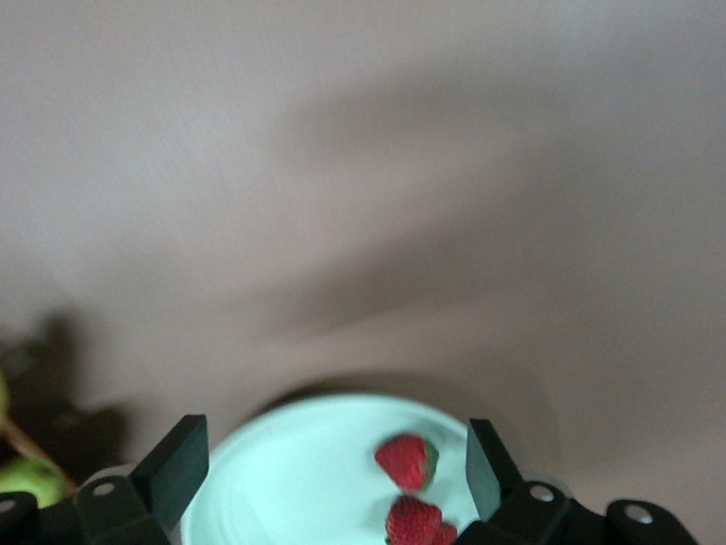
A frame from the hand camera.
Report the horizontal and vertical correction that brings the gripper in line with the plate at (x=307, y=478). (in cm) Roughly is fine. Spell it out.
Left: three centimetres, down: seven centimetres.

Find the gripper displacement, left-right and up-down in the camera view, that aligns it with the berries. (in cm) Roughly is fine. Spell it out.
Right: three centimetres, down: five centimetres.

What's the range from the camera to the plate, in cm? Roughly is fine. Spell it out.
Twenty-eight centimetres.

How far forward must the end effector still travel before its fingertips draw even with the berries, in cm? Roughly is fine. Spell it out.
Nine centimetres.

